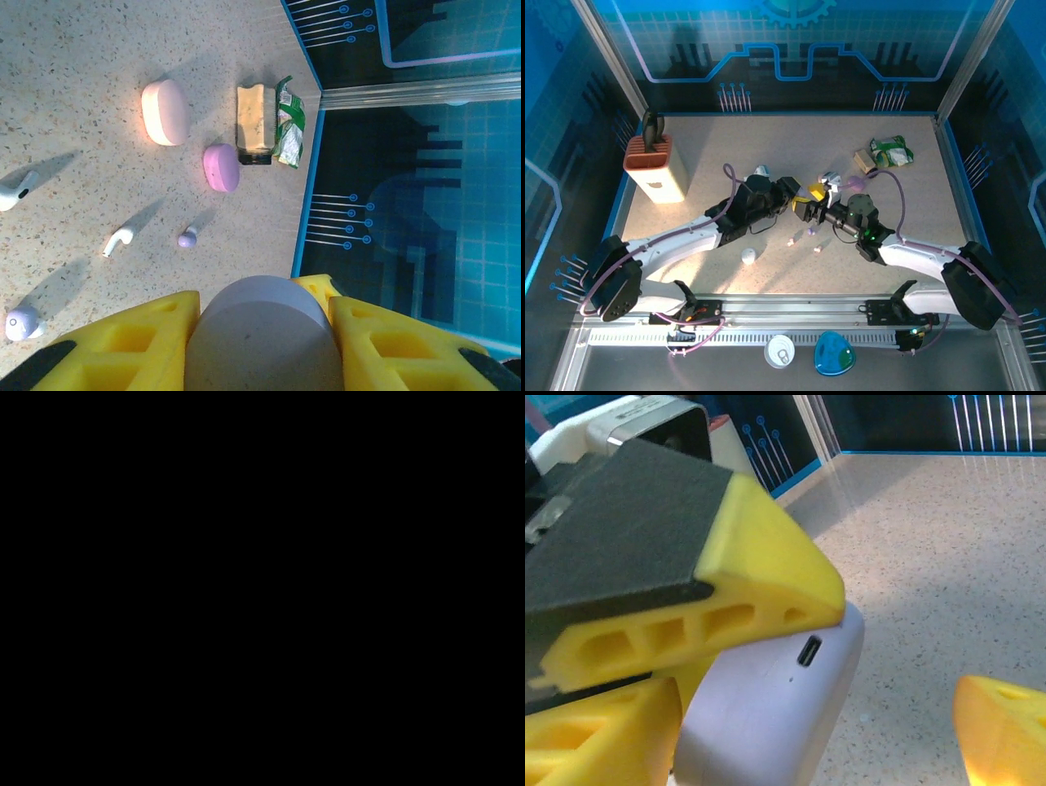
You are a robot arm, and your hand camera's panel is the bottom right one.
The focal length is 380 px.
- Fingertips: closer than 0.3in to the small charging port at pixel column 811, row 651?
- no
